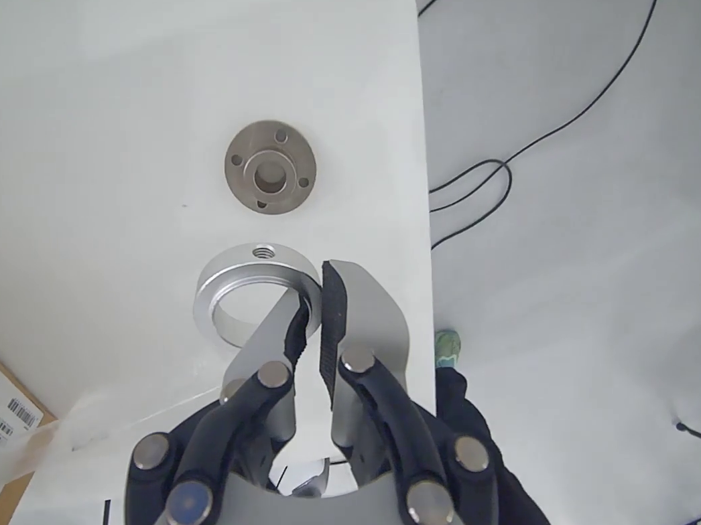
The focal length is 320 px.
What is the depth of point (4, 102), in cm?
16.7
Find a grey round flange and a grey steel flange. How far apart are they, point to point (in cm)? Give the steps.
Grey round flange: at (252, 263), depth: about 11.4 cm
Grey steel flange: at (270, 165), depth: about 18.7 cm
Offset across the image: about 5.9 cm
Depth offset = 18.7 - 11.4 = 7.3 cm
Total distance = sqrt(offset across the image^2 + depth offset^2) = sqrt(5.9^2 + 7.3^2) = 9.4 cm
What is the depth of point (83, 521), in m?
1.56
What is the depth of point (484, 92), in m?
0.75
